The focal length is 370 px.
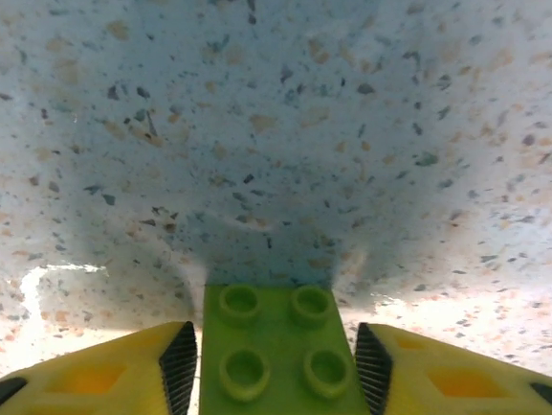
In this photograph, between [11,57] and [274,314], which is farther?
[274,314]

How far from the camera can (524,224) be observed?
0.09m

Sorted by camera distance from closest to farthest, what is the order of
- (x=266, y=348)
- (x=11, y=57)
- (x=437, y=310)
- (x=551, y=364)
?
1. (x=11, y=57)
2. (x=266, y=348)
3. (x=437, y=310)
4. (x=551, y=364)

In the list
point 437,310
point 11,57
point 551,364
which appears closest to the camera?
point 11,57

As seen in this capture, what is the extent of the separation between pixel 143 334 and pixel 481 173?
79 mm

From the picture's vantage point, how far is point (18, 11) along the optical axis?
0.05 meters

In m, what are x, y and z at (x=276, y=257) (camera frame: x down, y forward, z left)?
(0.011, 0.085, 0.000)

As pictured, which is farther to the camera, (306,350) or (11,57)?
(306,350)

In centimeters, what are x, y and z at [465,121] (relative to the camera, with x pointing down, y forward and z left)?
(-1.6, 6.9, -3.5)

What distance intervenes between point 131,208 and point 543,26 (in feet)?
0.26

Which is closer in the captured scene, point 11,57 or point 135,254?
point 11,57

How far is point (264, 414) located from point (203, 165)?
0.05 m

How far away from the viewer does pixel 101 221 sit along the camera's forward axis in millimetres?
74

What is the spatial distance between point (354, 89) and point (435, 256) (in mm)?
49

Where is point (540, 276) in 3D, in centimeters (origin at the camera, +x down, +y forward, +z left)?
(1.8, 10.0, -7.1)

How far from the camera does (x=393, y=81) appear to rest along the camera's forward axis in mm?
63

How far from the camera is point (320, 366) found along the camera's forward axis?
7.3 cm

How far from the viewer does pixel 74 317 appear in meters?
0.09

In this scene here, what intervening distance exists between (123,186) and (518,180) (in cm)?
8.1

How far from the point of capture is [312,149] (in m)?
0.07

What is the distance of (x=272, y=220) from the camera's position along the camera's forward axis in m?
0.08

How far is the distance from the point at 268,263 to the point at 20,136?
0.177 feet

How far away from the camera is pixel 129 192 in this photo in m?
0.07
